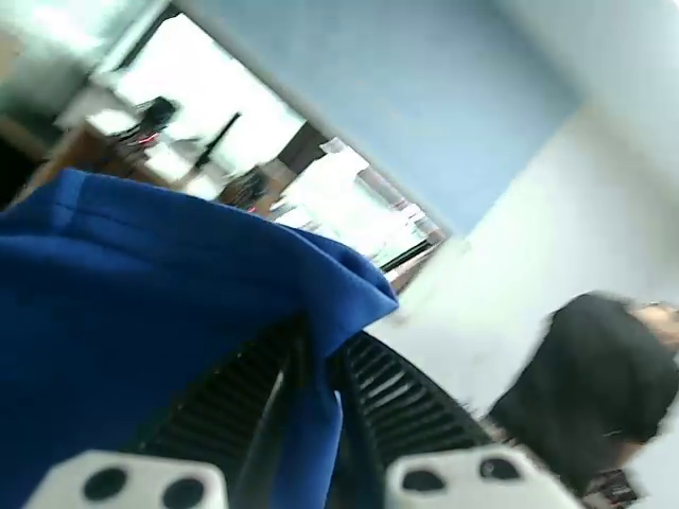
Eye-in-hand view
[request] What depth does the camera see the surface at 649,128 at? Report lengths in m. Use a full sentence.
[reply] The distance from the camera to the surface at 649,128 is 2.27 metres.
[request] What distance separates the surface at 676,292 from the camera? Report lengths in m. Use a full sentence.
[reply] The z-distance from the camera to the surface at 676,292 is 2.65 metres.
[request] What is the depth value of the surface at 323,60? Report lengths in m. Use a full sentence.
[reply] The surface at 323,60 sits 2.14 metres from the camera.
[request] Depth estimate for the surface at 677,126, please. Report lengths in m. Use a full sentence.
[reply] The camera's distance to the surface at 677,126 comes out to 2.15 metres.
